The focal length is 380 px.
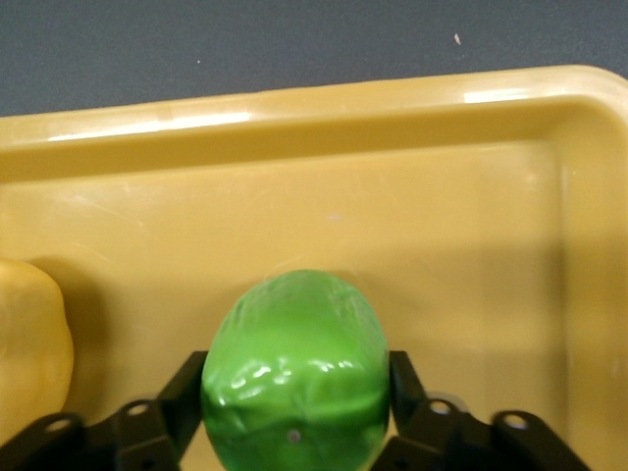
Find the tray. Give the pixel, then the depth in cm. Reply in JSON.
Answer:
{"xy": [294, 118], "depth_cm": 16.4}

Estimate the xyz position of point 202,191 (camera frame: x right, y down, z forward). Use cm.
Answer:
(-5.7, -2.2, 18.8)

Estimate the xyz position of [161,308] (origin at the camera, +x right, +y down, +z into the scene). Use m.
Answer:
(-0.078, 0.036, 0.191)

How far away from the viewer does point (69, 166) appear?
0.18 metres

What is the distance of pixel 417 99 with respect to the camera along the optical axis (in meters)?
0.16

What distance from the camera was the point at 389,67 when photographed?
182 mm

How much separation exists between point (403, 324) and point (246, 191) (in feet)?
0.33

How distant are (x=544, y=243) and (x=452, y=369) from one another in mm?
74

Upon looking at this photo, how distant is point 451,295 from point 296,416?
0.10 m

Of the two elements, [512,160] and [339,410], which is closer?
[339,410]

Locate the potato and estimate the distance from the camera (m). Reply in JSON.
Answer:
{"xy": [29, 343], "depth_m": 0.162}

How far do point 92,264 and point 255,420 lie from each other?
0.427ft

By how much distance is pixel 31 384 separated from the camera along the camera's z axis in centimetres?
15.9

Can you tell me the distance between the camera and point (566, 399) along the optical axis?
0.599 ft

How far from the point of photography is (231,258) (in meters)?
0.19

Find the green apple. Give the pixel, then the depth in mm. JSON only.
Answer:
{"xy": [294, 368], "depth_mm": 117}

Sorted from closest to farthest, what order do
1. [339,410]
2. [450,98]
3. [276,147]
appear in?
[339,410]
[450,98]
[276,147]

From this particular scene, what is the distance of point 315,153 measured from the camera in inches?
7.19

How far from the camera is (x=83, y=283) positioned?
194mm

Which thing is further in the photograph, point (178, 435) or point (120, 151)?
point (120, 151)
